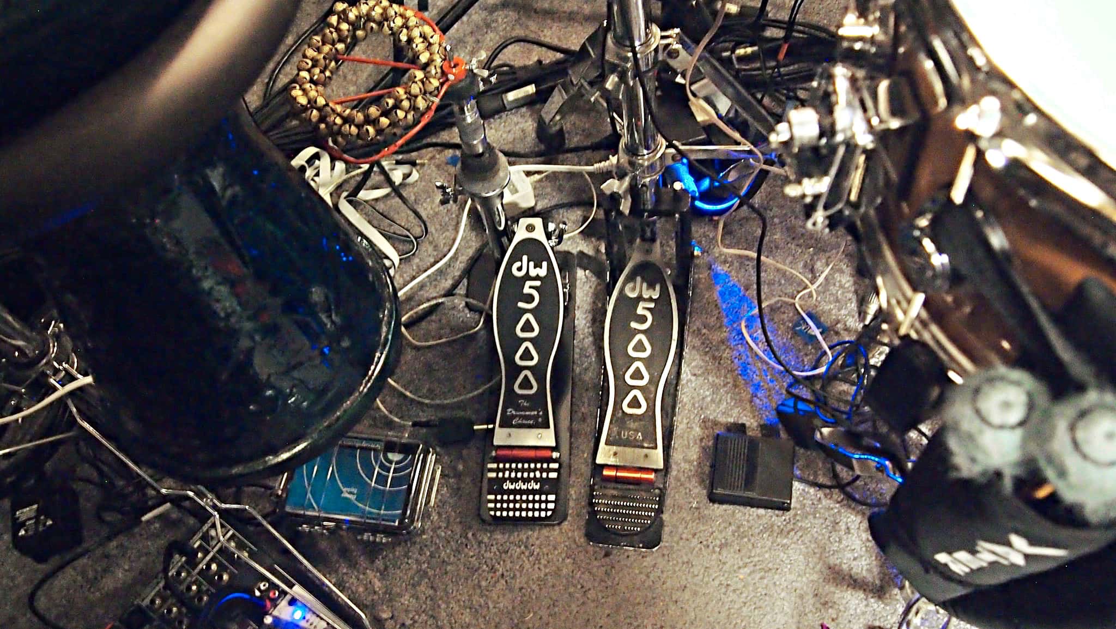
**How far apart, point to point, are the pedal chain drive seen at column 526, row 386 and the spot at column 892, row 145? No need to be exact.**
About 47 cm.

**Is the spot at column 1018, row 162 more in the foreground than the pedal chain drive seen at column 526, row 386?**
Yes.

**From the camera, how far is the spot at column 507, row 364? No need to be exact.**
About 103 cm.

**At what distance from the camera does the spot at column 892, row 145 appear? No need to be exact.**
About 66 cm.

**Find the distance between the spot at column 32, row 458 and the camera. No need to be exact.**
About 106 cm.

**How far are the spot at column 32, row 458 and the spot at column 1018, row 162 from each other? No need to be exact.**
About 93 cm.

